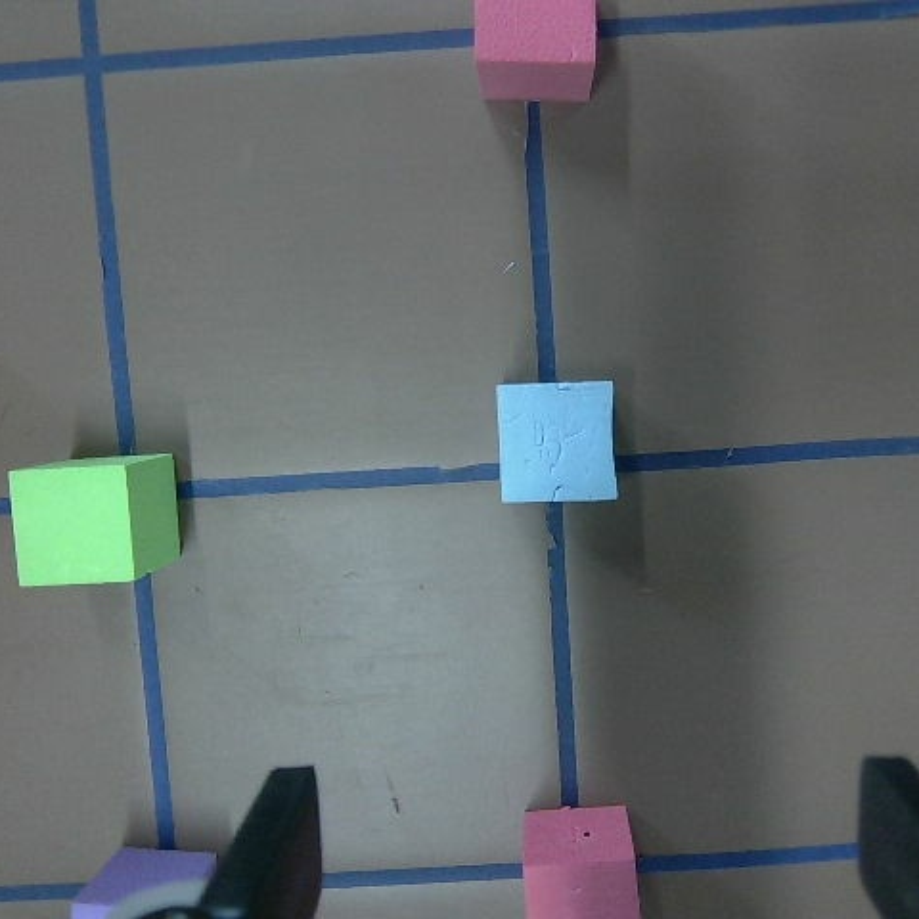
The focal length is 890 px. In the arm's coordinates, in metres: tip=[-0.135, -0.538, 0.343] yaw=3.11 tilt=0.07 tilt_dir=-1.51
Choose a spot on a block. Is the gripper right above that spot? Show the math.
Block: at (94, 521)
Where the gripper would land: (545, 537)
Gap right in the picture: about -0.228 m
Gap up in the picture: about 0.020 m
Picture right, in the arm's axes = (cos(yaw), sin(yaw)) = (cos(3.11), sin(3.11)) = (-1.000, 0.032)
Picture up, in the arm's axes = (-sin(yaw), cos(yaw)) = (-0.032, -1.000)
Move = gap right * picture right + gap up * picture up = -0.228 * (-1.000, 0.032) + 0.020 * (-0.032, -1.000) = (0.227, -0.027) m
New position = tip + move = (-0.135, -0.538) + (0.227, -0.027) = (0.092, -0.565) m
Distance to move = sqrt(0.227^2 + (-0.027)^2) = 0.229 m
Lined up (within 0.02 m)? 0.229 >= 0.02, so no
